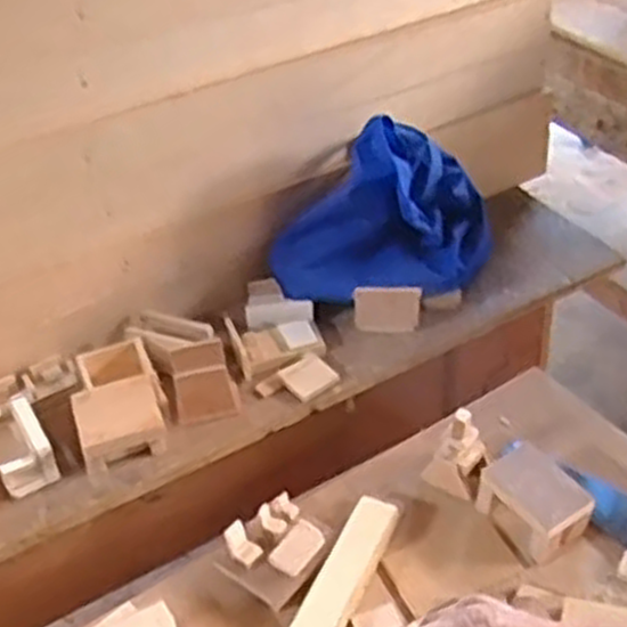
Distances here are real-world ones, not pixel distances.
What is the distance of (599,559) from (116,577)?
0.571m

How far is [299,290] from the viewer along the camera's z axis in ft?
3.471

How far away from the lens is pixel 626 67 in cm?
160.6

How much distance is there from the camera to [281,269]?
106.8cm

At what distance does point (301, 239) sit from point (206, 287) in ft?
0.470

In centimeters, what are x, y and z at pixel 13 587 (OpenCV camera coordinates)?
(-33.7, 30.8, 105.0)

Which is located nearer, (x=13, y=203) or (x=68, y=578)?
(x=13, y=203)

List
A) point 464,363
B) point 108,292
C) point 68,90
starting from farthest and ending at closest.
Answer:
point 464,363 > point 108,292 > point 68,90

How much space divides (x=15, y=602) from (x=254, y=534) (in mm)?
369

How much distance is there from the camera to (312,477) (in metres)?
1.174

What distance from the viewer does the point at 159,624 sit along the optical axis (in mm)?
765

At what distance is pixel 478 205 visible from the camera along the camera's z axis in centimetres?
109.5

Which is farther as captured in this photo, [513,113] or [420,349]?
[513,113]

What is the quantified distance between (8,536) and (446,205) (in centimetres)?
59.7

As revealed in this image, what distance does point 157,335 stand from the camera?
1030 mm

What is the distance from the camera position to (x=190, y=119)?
3.240 feet

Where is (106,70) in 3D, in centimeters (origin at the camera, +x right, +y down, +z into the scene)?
(-20.4, -24.0, 90.9)

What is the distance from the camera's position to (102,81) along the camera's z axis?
0.912 meters

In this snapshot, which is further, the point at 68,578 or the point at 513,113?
the point at 513,113

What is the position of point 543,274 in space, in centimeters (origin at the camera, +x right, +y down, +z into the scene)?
(29.3, -5.0, 114.9)

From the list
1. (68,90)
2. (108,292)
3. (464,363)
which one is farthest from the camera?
(464,363)

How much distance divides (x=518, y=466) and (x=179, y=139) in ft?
1.617

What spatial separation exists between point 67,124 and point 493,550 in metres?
0.587
